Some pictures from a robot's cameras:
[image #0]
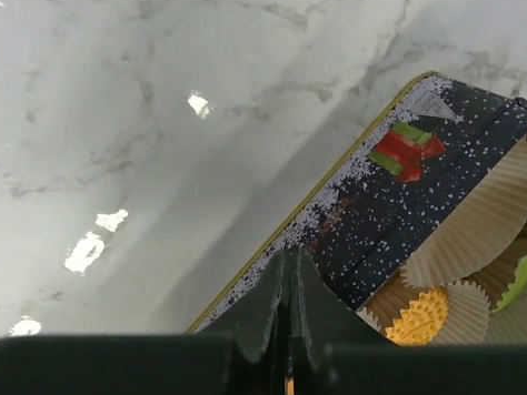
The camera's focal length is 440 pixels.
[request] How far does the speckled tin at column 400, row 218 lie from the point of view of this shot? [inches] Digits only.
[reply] 5.2
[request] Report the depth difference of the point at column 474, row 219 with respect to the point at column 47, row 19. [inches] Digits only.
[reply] 1.5
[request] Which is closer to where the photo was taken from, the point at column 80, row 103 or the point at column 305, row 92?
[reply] point at column 80, row 103
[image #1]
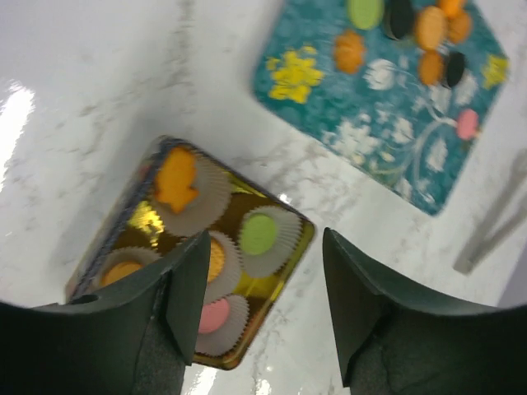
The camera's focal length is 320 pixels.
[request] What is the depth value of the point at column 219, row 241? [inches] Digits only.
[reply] 12.2
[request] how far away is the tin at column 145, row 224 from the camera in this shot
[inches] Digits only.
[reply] 10.6
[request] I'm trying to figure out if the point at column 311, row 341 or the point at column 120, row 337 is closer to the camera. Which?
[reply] point at column 120, row 337
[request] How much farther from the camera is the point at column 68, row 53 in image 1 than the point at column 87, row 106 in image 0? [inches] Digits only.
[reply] 4.0
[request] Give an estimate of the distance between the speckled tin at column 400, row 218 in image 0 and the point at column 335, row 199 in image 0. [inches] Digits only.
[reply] 1.1
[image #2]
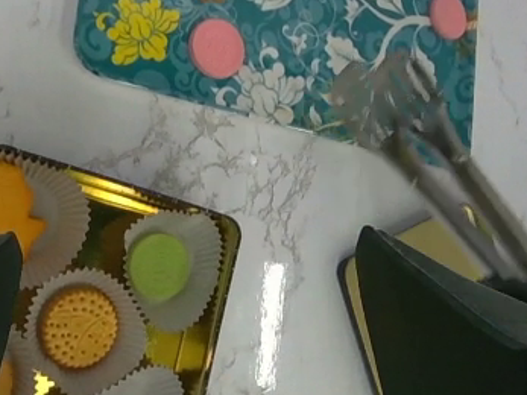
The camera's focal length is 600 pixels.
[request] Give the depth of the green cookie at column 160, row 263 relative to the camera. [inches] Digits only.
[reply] 15.6
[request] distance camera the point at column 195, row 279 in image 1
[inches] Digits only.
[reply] 4.7
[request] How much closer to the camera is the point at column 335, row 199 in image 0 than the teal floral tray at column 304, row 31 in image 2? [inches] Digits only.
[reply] 13.0
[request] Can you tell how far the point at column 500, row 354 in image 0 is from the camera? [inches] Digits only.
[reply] 1.2
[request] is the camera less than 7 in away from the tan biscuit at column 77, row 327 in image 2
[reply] No.
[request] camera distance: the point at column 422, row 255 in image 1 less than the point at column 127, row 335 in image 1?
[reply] No.
